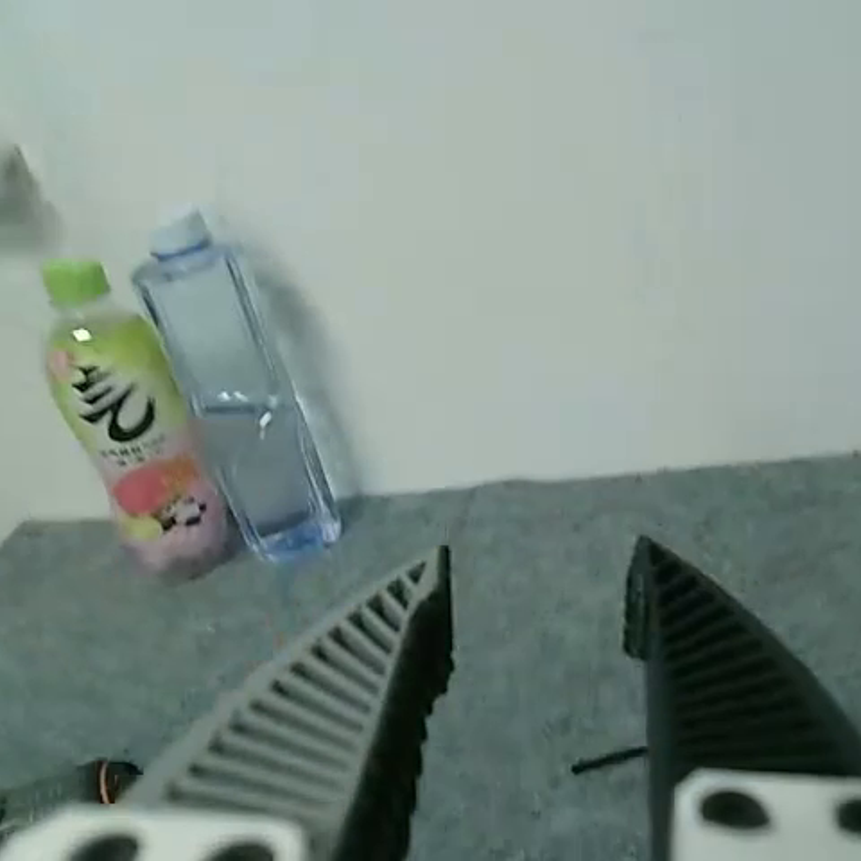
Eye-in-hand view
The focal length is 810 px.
<question>How much does the green-capped bottle near x=128, y=422 measure along its longest side?</question>
<answer>about 20.7cm</answer>
